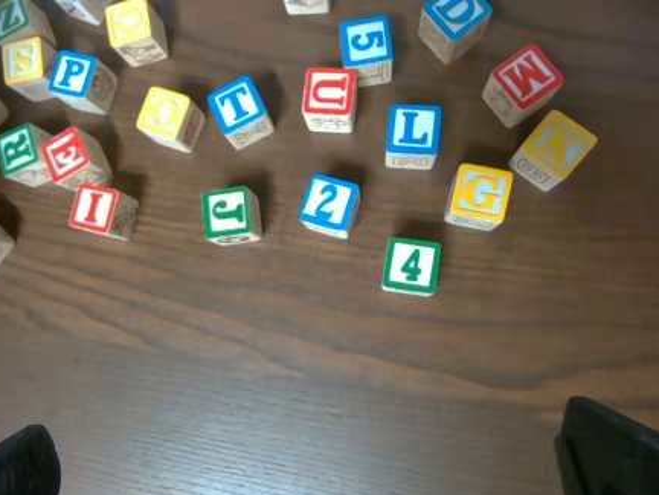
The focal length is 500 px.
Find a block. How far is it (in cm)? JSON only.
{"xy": [527, 81], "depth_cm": 28.3}
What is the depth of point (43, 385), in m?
0.352
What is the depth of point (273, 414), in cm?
32.2
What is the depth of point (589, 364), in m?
0.293
